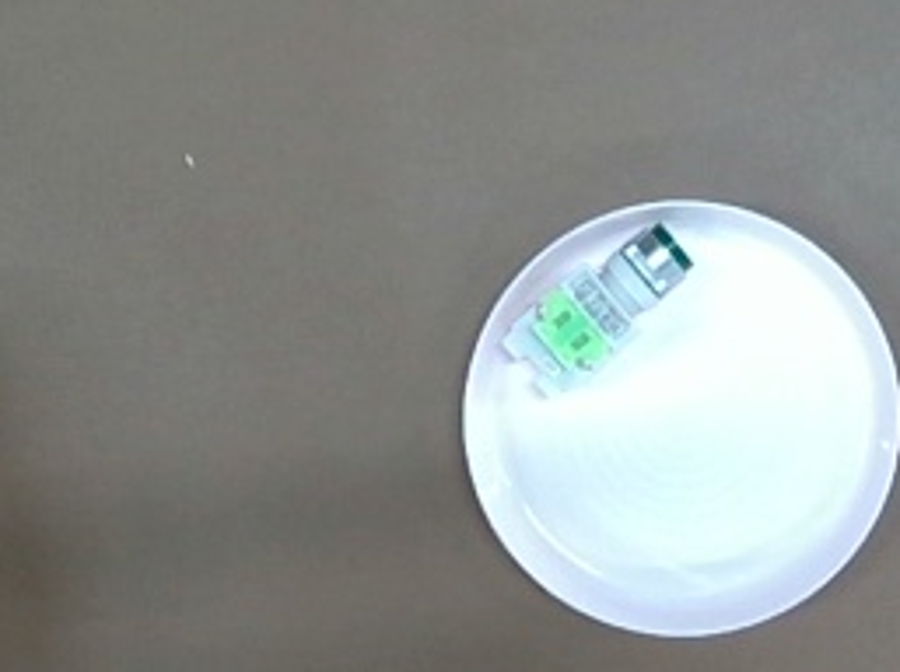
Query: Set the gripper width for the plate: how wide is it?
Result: About 184 millimeters.
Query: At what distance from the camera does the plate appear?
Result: About 588 millimeters.
